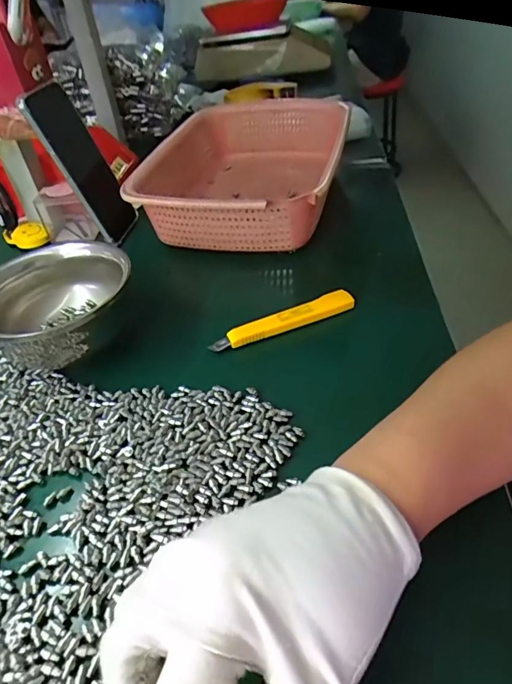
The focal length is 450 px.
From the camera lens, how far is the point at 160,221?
47.2 centimetres

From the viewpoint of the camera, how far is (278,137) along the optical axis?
2.046 feet

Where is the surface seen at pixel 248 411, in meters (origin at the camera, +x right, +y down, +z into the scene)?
(-0.005, 0.049, 0.318)

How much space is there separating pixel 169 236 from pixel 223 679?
0.416 meters

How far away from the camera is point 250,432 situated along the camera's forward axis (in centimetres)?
30.5

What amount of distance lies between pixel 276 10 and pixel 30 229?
915 mm

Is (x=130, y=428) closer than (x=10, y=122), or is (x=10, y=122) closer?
(x=130, y=428)

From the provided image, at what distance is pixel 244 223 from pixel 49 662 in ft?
1.181

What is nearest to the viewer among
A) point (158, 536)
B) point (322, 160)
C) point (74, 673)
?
point (74, 673)

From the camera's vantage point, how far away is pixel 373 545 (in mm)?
169

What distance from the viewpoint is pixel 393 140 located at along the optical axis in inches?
78.48

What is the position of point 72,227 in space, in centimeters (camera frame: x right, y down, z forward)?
(-23.4, -14.6, 57.2)

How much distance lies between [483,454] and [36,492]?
0.268 meters

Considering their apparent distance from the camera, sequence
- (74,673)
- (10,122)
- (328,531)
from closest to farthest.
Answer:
(328,531) < (74,673) < (10,122)

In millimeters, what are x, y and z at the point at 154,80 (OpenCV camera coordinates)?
(-169, -433, 745)

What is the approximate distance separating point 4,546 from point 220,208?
31.7 cm

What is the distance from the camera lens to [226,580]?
0.151m

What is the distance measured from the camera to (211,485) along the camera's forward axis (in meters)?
0.278

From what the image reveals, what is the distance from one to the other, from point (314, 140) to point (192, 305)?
0.293 m

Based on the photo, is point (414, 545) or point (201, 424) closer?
point (414, 545)

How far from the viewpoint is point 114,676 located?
151 mm

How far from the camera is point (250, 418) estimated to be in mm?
314

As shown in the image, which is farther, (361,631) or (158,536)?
(158,536)
